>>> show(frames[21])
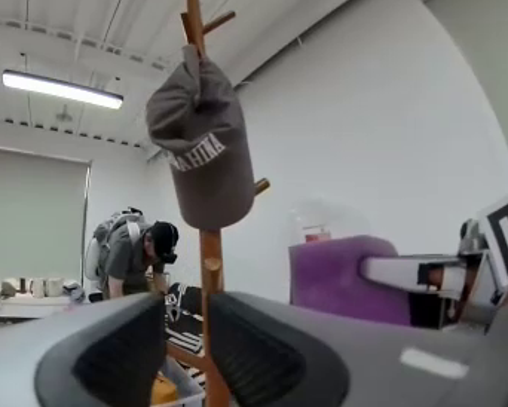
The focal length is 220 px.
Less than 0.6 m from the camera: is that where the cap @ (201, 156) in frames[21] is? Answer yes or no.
yes
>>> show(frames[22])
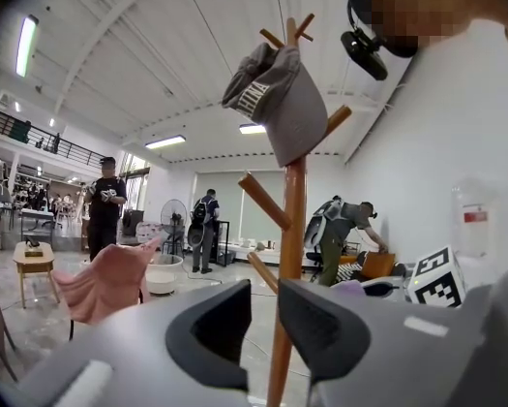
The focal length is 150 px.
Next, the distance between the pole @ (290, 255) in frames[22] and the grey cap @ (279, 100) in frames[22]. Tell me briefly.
About 0.21 m, straight-line.
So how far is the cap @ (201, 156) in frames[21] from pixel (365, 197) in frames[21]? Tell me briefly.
Roughly 1.41 m in a straight line.
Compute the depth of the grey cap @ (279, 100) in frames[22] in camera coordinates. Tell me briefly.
0.17 m, roughly.
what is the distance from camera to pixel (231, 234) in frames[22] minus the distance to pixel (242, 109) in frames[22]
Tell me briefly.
About 3.71 m further away.
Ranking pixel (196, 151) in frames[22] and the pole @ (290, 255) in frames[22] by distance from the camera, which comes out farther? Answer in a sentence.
Pixel (196, 151) in frames[22] sits farther back.
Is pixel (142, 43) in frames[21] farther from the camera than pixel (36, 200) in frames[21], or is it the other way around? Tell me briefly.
Farther: pixel (36, 200) in frames[21]
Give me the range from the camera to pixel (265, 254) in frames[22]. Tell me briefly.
3.34 m from the camera.
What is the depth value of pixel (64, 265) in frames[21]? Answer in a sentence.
I'd say 2.43 m.
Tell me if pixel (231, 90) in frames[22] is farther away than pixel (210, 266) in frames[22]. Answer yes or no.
no
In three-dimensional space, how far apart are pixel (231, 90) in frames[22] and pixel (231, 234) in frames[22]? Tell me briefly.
~3.88 m
